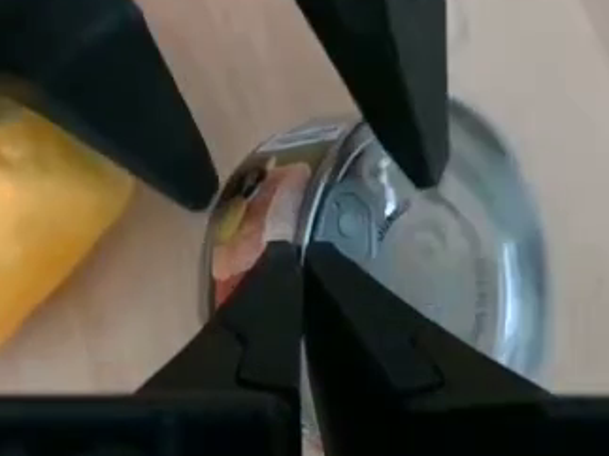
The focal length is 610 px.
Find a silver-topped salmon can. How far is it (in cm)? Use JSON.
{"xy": [445, 242], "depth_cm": 12.9}
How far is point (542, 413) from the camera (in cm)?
3.5
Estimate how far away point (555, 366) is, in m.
0.172
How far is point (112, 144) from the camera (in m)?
0.147
